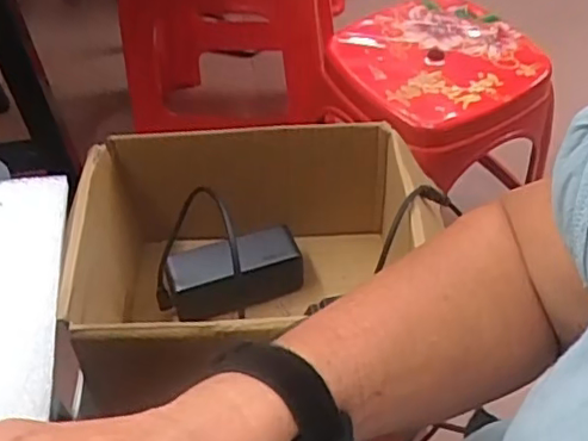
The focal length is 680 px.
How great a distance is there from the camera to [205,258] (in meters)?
0.671

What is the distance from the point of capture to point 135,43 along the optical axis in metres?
1.062

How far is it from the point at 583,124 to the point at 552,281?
3.04 inches

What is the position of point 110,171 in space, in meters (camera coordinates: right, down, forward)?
(-0.171, -0.046, 0.634)

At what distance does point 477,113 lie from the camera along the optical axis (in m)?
0.884

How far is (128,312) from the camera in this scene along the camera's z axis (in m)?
0.640

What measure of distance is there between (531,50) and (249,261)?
22.52 inches

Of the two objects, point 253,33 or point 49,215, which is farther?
point 253,33

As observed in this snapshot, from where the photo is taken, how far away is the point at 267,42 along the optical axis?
1.384 metres

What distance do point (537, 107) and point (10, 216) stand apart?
78.4cm

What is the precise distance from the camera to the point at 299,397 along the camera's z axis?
261 millimetres

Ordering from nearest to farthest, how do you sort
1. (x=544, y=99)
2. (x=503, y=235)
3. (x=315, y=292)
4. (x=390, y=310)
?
(x=390, y=310) < (x=503, y=235) < (x=315, y=292) < (x=544, y=99)

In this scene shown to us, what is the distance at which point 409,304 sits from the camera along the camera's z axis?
321 millimetres

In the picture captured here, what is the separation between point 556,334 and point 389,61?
652mm

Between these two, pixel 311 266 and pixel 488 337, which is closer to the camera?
pixel 488 337

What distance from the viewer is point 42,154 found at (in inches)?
27.96

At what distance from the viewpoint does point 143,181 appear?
67.7 cm

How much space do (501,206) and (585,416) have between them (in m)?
0.164

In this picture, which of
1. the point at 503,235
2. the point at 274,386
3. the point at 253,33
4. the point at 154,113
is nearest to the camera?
the point at 274,386

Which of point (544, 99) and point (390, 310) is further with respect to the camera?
point (544, 99)

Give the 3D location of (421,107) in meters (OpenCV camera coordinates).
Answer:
(0.166, -0.147, 0.887)

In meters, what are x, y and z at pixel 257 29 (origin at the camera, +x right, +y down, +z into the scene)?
(-0.074, -0.381, 1.358)

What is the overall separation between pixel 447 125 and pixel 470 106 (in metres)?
0.057
